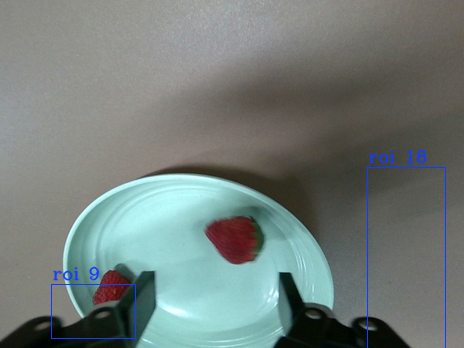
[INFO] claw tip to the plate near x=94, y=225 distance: 10cm
